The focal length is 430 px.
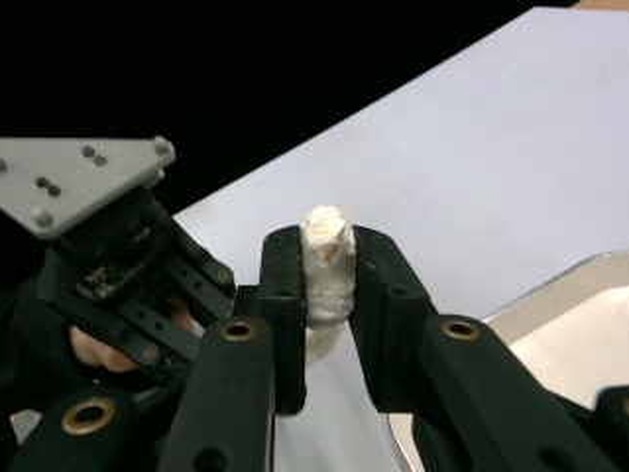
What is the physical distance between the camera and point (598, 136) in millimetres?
310

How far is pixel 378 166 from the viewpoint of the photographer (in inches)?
15.83

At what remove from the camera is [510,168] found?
32.4 cm

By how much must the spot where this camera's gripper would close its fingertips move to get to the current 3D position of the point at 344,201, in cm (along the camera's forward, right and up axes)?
(26.8, 2.5, 3.9)

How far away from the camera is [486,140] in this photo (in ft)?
1.19

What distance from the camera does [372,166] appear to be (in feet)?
1.33

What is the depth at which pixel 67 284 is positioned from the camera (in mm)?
183

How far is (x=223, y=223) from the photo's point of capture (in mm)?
442

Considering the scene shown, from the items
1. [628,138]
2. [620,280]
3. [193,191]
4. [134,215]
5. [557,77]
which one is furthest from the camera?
[193,191]

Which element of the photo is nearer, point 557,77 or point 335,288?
point 335,288

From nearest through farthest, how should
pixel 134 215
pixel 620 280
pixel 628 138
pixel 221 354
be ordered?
pixel 221 354
pixel 134 215
pixel 620 280
pixel 628 138

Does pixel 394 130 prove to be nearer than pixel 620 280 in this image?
No

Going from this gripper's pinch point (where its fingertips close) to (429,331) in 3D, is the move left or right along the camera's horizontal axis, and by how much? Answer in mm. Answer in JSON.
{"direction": "right", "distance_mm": 17}

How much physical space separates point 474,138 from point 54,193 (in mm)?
327

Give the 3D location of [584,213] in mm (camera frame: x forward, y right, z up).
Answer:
(265, 161, 14)

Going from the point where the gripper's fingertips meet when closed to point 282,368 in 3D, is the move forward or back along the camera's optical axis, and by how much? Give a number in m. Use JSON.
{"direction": "back", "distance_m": 0.037}

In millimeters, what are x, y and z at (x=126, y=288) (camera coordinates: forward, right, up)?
(189, -86, -24)

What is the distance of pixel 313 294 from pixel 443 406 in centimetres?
3.6

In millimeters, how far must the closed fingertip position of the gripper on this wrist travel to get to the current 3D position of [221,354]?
53

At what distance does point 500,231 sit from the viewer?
282 mm

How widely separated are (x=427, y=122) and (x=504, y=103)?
0.07 meters

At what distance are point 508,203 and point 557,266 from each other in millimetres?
65

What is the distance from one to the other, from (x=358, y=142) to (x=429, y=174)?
11.3cm

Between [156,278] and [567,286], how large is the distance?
0.21 metres

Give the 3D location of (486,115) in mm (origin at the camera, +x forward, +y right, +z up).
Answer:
(390, 153, 108)

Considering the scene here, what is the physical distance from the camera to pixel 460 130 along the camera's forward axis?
15.31 inches

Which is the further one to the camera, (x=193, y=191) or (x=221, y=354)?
(x=193, y=191)
